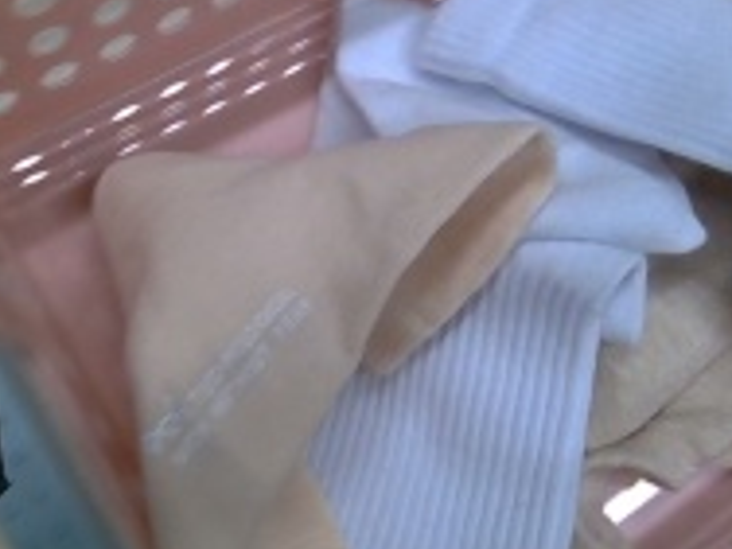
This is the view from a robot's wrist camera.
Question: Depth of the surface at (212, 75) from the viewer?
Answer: 8.6 inches

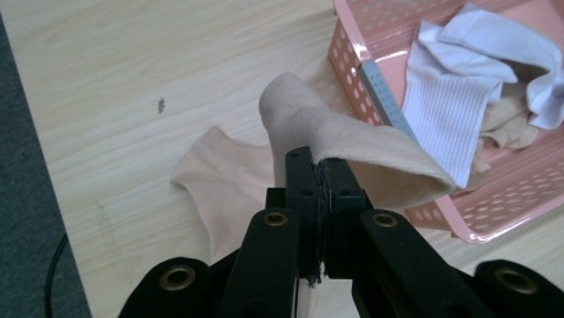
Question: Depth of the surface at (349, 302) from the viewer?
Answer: 10.2 inches

